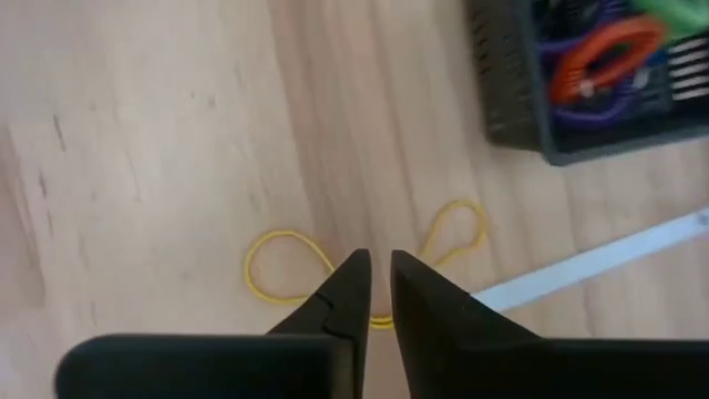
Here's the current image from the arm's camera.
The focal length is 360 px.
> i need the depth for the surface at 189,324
15.5 centimetres
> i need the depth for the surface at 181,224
15.4 centimetres
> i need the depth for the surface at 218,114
15.7 centimetres
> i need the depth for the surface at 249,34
16.0 centimetres
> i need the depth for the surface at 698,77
20.6 centimetres
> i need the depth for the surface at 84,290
14.5 centimetres
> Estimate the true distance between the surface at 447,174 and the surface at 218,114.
11.4 centimetres
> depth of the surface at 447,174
18.5 centimetres
